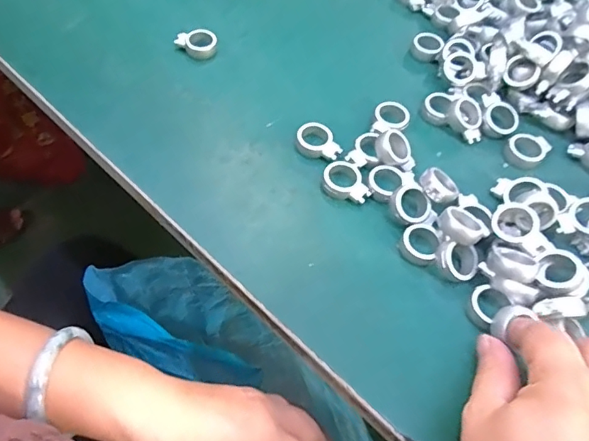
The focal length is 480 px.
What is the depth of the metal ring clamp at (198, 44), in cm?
39.9
